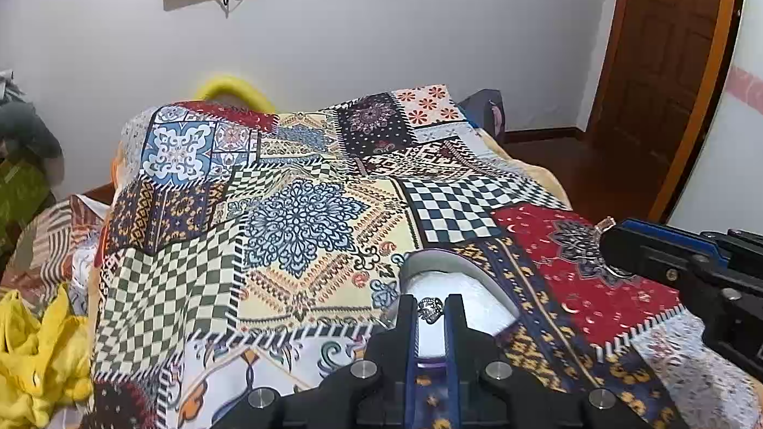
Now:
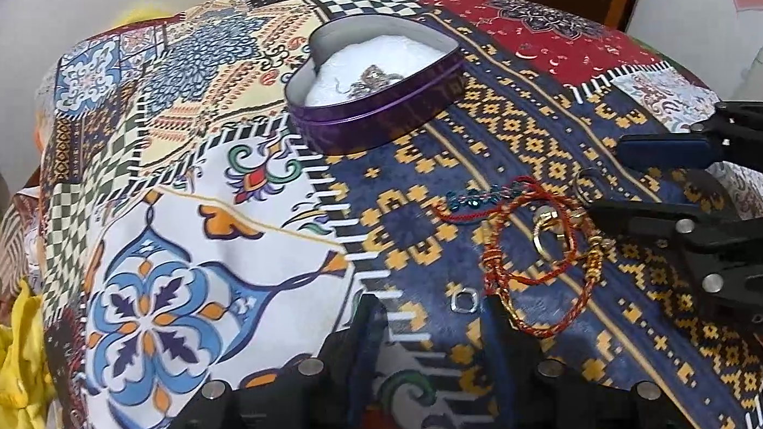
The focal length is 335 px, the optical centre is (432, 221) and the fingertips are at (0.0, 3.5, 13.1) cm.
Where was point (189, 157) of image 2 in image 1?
[286, 334]
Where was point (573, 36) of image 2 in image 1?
[615, 284]
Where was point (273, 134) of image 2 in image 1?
[359, 339]
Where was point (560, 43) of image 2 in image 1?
[601, 293]
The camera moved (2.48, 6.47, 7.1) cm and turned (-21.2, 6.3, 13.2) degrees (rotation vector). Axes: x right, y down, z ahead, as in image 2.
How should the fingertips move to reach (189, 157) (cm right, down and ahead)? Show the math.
In image 1: (286, 334)
Lens distortion: too large to triangulate
Depth ≈ 15.9 cm
Right of the camera ≈ -14.5 cm
Down from the camera ≈ -3.8 cm
Offset = (right, down, depth) − fingertips = (-14.5, -3.8, 15.9) − (0.0, 3.5, 13.1) = (-14.5, -7.3, 2.8) cm
Between the fingers? no
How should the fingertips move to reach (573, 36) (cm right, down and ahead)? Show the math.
In image 1: (615, 284)
Lens distortion: too large to triangulate
Depth ≈ 22.4 cm
Right of the camera ≈ 11.4 cm
Down from the camera ≈ -15.0 cm
Offset = (right, down, depth) − fingertips = (11.4, -15.0, 22.4) − (0.0, 3.5, 13.1) = (11.4, -18.5, 9.3) cm
Between the fingers? no
